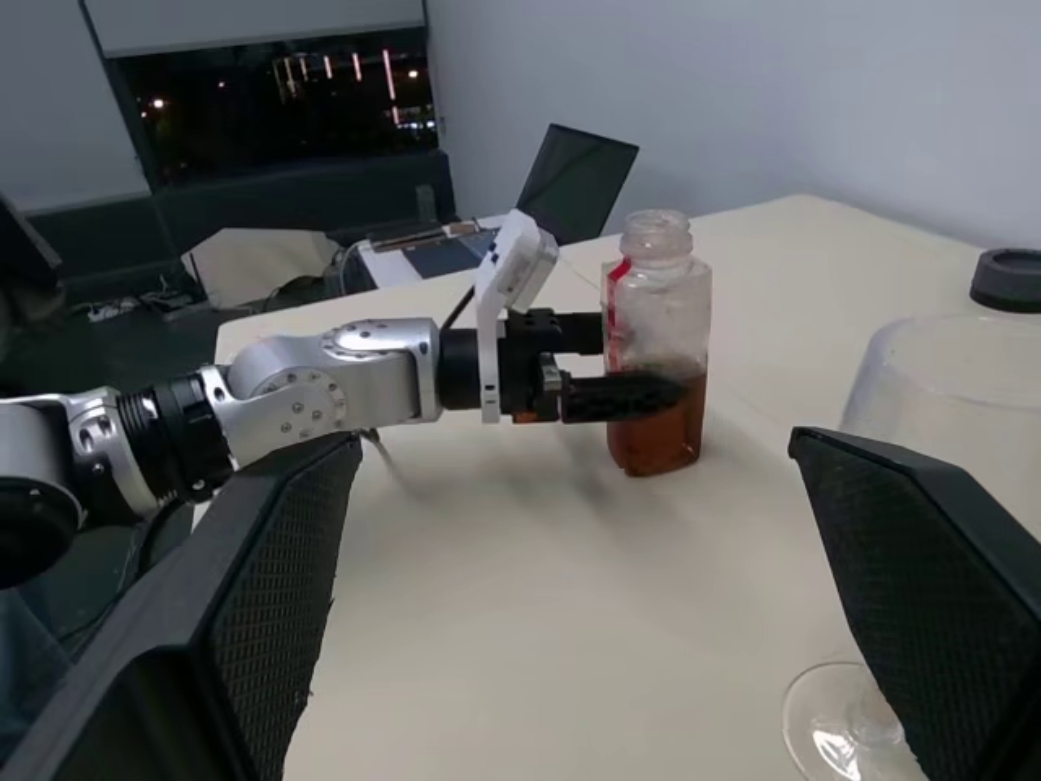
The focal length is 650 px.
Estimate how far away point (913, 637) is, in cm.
7.3
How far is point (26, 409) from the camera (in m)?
0.296
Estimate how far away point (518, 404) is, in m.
0.362
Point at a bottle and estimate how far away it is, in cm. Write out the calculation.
Pixel: (659, 288)
Edges: (605, 343), (708, 343)
Size in pixels = 708 - 605 = 103 px
Physical size: about 5.6 cm
Distance = focal length * physical size / size in pixels = 650 * 5.6 / 103 = 35.3 cm
